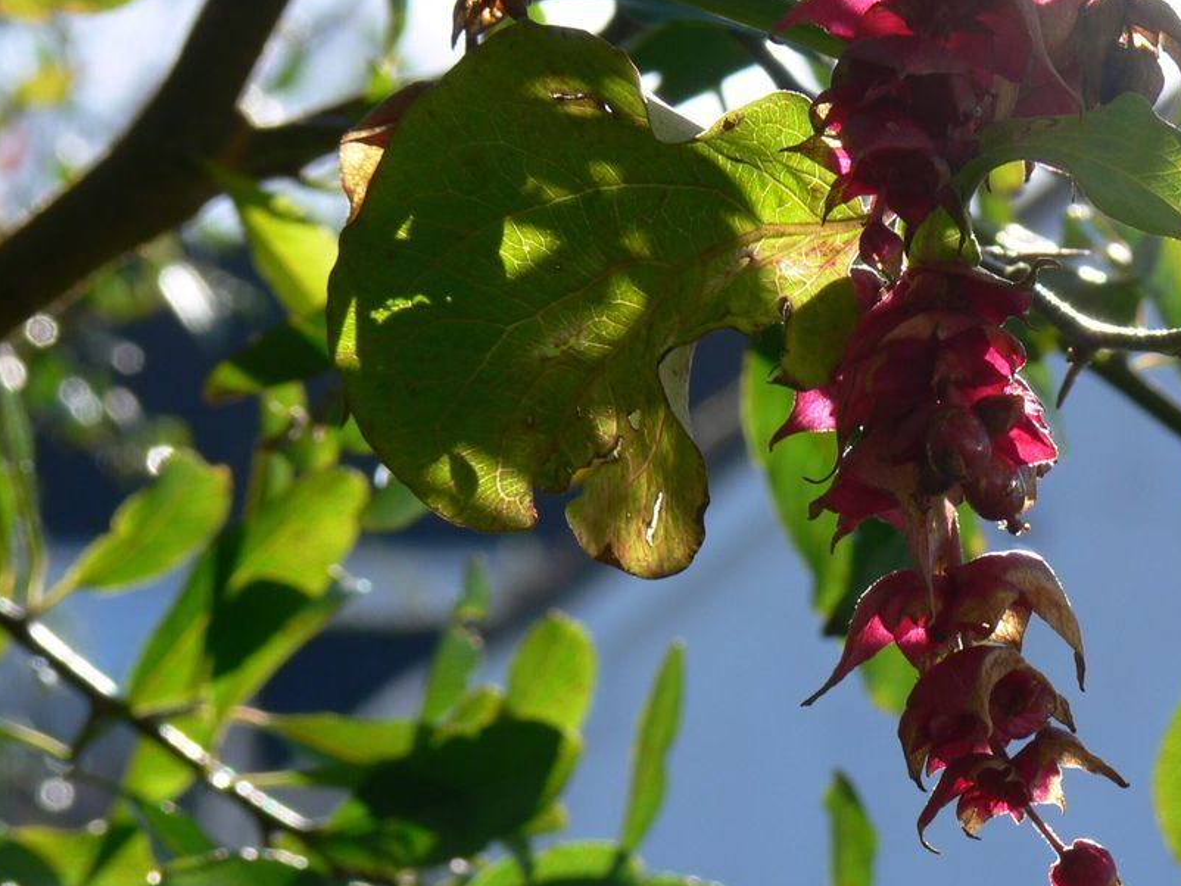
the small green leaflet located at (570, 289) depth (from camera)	11.4 inches
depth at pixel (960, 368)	10.5 inches
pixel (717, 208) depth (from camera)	11.4 inches
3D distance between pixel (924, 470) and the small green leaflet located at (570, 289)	1.9 inches
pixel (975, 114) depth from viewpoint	10.7 inches
